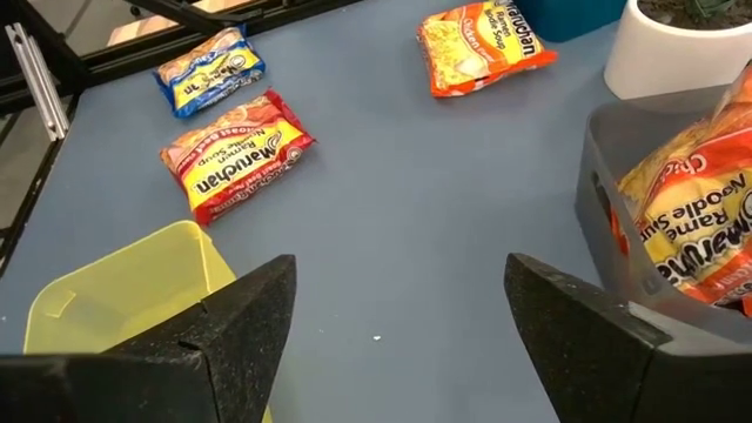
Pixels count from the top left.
[request] From the camera's view, to which side is the gripper displaced from the red packet near column 235, row 156, right or left?
[reply] right
[request] Which way should the red packet near column 235, row 156 slide to reach the nearer side edge of the photo, left or right?
[reply] left
